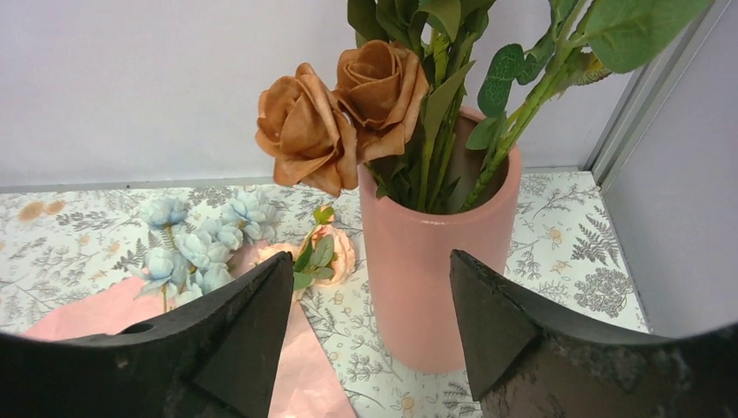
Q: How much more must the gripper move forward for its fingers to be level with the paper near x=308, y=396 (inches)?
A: 0.9 inches in the pointing direction.
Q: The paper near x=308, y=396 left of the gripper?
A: yes
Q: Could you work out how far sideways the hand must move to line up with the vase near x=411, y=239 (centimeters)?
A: About 2.1 centimeters to the right, I think.
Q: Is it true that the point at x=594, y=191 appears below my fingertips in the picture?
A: No.
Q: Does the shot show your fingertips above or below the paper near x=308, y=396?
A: In the shot, the fingertips are above the paper near x=308, y=396.
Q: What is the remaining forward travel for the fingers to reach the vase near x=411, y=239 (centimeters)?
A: 3.5 centimeters from the fingertips.
